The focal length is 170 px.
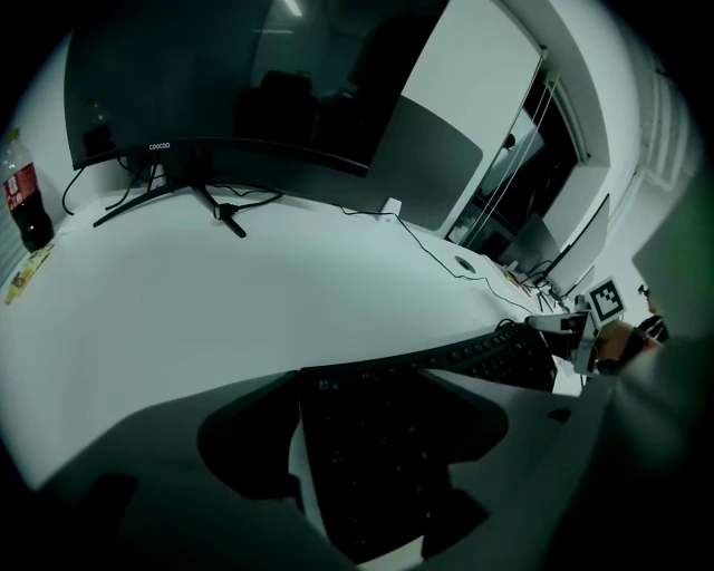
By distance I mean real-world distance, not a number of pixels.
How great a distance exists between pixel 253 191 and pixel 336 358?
0.359m

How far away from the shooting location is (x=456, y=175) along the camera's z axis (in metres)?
0.310

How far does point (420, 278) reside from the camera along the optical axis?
26.4cm

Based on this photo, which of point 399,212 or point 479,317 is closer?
point 479,317

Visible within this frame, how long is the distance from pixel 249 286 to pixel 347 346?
0.111m

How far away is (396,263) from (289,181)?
269 mm

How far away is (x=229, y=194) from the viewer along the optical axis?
0.259 meters

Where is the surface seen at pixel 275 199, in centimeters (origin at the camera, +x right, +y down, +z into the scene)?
(-15.8, -17.2, 28.8)

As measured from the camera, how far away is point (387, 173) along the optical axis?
303 mm

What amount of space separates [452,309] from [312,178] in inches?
13.73

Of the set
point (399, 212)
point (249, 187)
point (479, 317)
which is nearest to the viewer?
point (479, 317)

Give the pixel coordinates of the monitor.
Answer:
[224,90]

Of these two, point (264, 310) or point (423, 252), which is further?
point (423, 252)

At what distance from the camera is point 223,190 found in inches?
10.42

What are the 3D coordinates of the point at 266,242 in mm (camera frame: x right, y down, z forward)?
(-117, -58, 200)

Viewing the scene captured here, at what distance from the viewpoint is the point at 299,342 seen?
131 millimetres

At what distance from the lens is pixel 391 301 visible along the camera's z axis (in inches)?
7.96

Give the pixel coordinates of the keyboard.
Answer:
(379, 447)

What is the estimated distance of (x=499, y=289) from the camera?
0.384m
